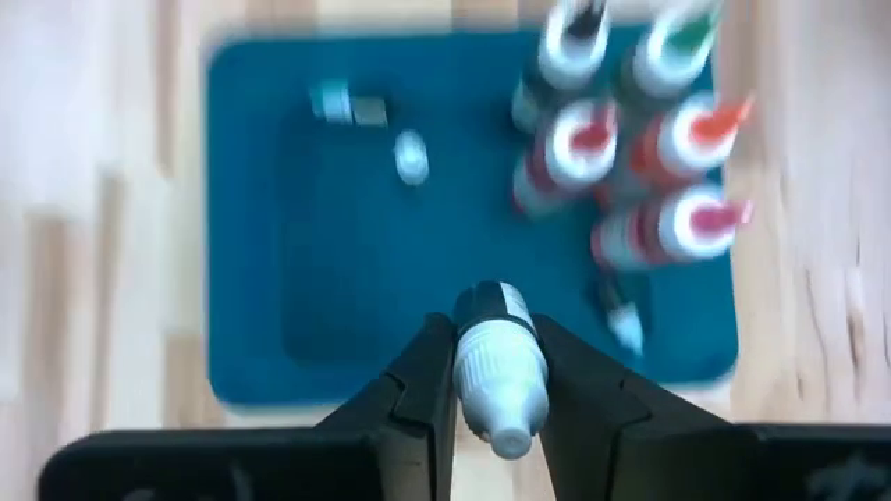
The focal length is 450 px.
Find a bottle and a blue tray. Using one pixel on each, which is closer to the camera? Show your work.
Bottle: pixel (675, 228), depth ≈ 19.0 cm
Blue tray: pixel (348, 252), depth ≈ 28.4 cm
Compare the depths: 19.0 < 28.4
Answer: bottle
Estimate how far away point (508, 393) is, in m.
0.07
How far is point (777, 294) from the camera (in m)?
0.29
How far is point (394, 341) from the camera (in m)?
0.28
